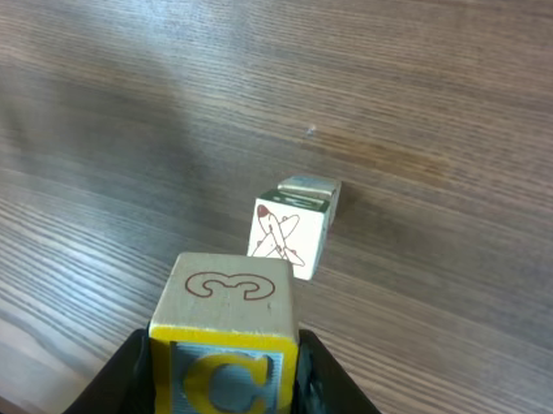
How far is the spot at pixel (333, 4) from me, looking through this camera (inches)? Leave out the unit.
10.8

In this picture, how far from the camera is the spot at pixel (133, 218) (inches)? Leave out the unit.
13.1

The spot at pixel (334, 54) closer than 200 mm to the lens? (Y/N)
N

